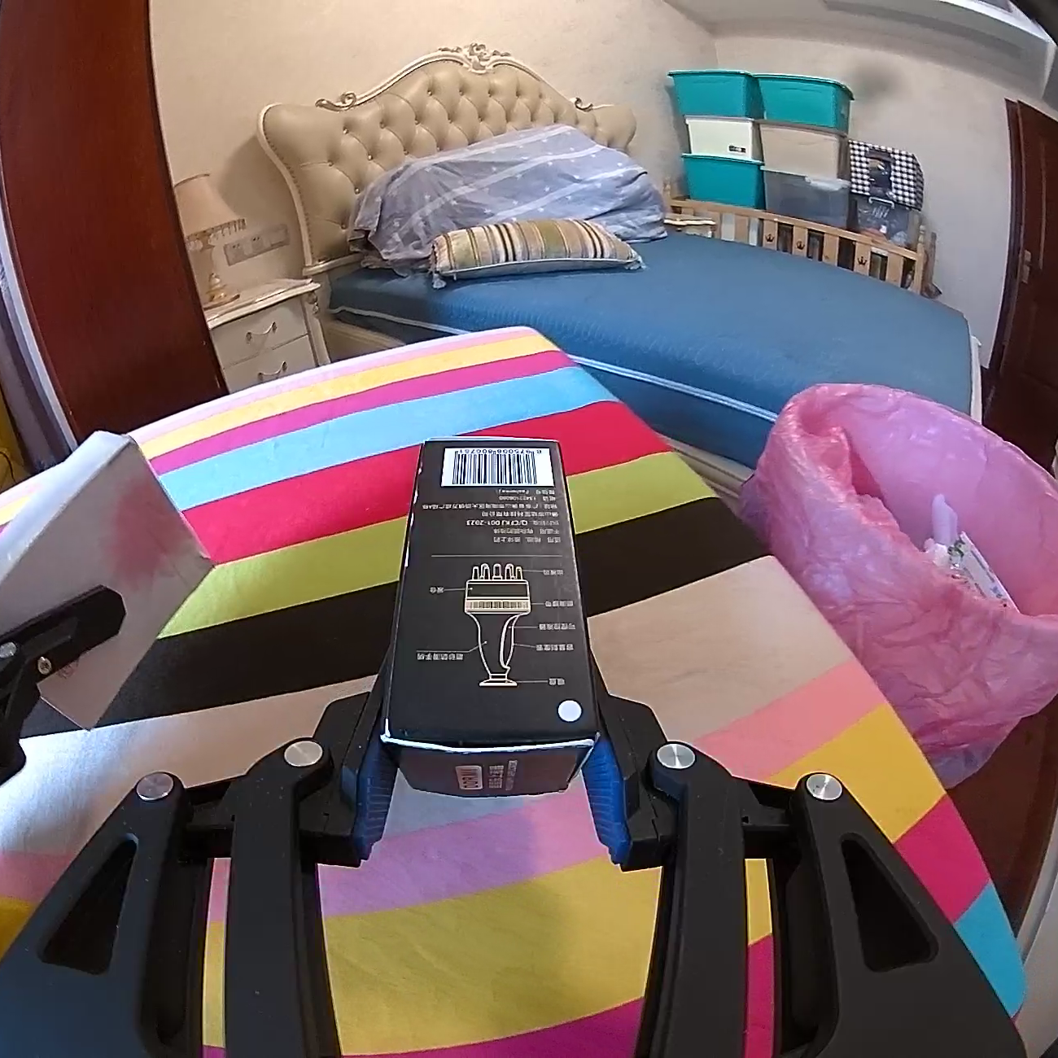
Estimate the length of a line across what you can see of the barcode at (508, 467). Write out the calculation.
True span ≈ 2.8 cm
Edge pixels: (443, 467), (551, 467)
Apparent span = 551 - 443 = 108 px
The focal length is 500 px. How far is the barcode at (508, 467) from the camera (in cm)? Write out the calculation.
Depth = focal length × true span / apparent span = 500 × 2.8 / 108 = 13.0 cm
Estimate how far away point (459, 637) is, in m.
0.095
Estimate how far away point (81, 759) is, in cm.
14.7
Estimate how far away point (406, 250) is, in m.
1.385
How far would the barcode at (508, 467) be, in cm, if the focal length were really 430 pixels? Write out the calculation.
Depth = focal length × true span / apparent span = 430 × 2.8 / 108 = 11.1 cm
